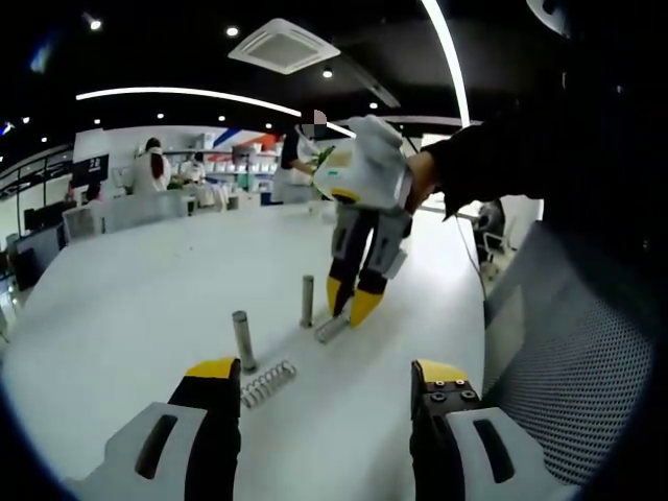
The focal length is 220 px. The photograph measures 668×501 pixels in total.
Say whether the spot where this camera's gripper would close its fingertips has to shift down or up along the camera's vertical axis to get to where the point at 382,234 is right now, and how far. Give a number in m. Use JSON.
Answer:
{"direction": "up", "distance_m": 0.082}

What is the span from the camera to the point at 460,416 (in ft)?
0.17

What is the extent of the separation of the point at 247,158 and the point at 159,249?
444.6cm

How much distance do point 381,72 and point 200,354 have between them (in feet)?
12.44

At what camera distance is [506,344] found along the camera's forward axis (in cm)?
19.2

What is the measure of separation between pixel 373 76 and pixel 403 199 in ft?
12.28

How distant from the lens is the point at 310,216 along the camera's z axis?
1.04 meters

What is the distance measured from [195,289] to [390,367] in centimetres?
28.6

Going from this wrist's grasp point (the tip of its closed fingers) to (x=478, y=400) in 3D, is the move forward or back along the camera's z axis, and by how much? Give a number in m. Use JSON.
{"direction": "back", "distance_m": 0.057}

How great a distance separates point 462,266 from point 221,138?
522.6 cm

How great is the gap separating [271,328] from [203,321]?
0.08m

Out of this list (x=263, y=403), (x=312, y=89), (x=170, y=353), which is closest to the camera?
(x=263, y=403)

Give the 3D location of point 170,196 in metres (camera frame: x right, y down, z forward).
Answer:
(-0.853, -0.327, 0.913)

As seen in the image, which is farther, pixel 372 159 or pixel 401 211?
pixel 401 211

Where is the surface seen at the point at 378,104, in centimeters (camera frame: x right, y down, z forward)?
(93.7, -308.3, 359.6)

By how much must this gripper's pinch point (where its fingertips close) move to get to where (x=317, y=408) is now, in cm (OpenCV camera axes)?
(-1.4, 5.2, 2.1)

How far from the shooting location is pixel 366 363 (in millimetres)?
186

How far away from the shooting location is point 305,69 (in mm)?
2465

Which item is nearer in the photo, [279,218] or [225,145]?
[279,218]

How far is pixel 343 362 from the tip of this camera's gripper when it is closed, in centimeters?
8.0

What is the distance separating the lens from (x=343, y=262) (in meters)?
0.24

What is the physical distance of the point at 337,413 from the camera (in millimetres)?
133

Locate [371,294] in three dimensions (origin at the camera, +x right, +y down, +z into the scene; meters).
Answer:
(0.039, 0.036, 0.214)

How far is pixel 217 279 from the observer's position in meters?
0.33

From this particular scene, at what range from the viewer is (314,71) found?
99.90 inches

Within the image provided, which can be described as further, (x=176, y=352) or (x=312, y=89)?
(x=312, y=89)

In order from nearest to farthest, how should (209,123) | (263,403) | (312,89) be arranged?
(263,403), (312,89), (209,123)
